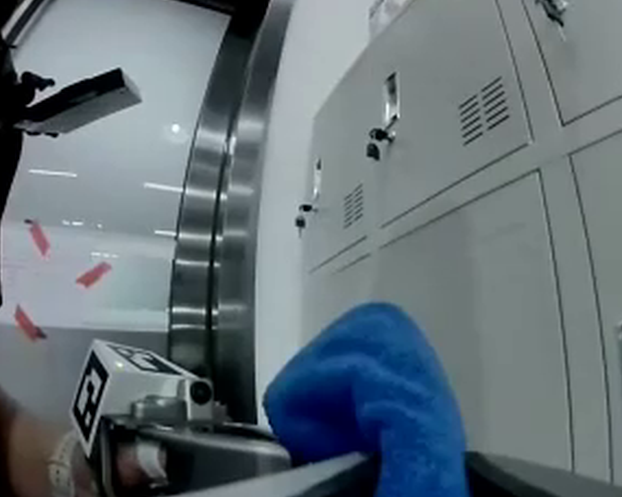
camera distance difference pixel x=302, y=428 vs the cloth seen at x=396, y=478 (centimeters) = 3.7
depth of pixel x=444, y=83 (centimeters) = 39.7
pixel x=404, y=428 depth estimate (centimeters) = 8.3
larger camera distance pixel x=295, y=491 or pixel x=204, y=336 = pixel x=204, y=336
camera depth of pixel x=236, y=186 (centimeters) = 81.8
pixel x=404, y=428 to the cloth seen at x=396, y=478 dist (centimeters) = 1.5
